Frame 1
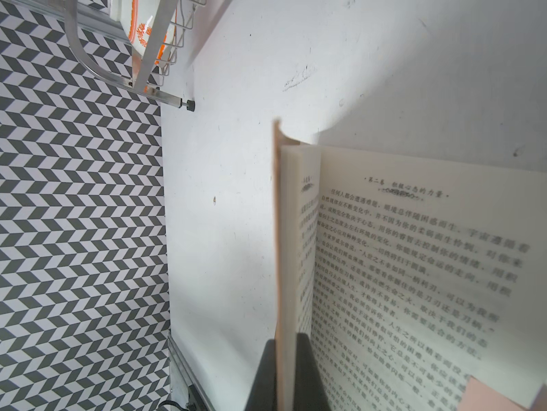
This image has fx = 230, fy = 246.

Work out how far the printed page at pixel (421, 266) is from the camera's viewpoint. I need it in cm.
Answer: 12.4
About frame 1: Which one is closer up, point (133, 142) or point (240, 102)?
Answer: point (240, 102)
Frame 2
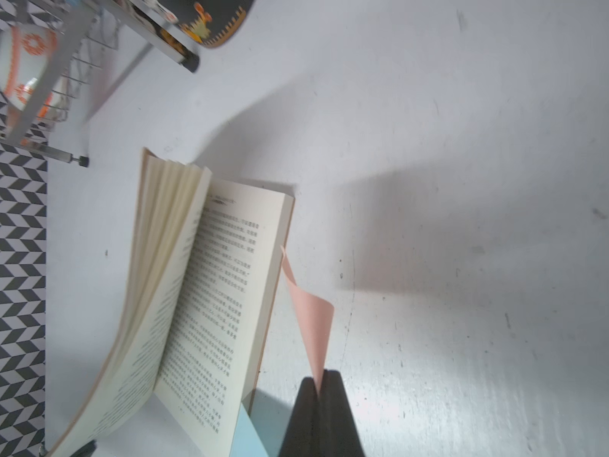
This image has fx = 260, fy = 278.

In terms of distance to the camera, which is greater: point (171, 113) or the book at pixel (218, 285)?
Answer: point (171, 113)
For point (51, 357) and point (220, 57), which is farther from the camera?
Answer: point (51, 357)
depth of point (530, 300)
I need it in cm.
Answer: 11.8
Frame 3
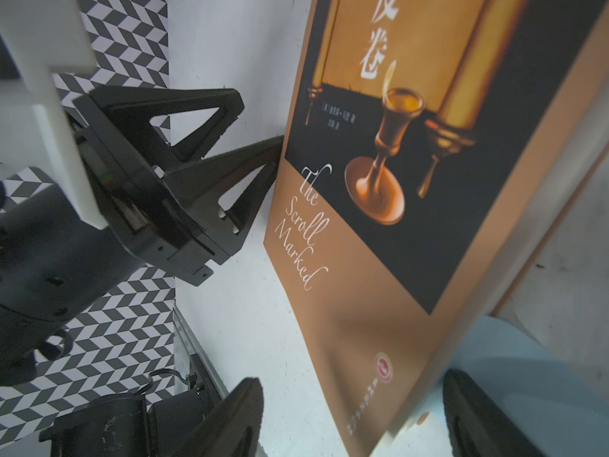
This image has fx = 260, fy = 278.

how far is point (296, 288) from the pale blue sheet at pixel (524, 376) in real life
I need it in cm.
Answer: 10.1
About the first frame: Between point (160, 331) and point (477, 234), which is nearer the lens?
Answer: point (477, 234)
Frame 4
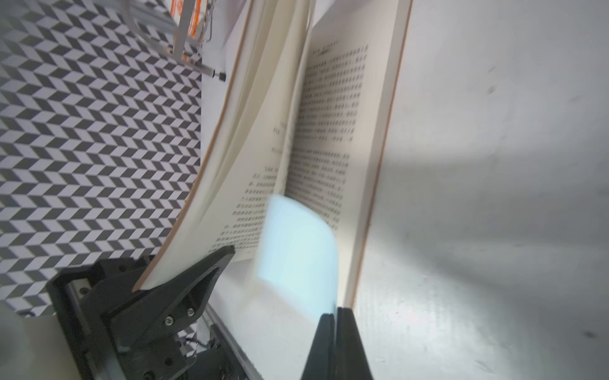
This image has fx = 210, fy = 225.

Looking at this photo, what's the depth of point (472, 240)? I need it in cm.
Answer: 10.3
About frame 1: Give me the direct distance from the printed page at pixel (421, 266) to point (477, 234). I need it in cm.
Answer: 2.8
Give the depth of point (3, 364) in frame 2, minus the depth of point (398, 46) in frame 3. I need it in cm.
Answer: 38.5
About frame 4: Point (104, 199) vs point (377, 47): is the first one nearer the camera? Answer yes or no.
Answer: No.
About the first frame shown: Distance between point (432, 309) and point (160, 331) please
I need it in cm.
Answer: 69.2
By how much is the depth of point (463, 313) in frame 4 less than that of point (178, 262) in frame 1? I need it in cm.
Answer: 39.0
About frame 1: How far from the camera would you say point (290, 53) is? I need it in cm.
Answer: 19.3
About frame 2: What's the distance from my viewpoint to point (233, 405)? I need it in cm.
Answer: 19.5
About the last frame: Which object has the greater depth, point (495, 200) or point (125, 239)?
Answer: point (125, 239)
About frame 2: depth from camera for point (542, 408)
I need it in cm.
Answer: 11.4
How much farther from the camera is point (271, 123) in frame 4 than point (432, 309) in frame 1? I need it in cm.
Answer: 2.4
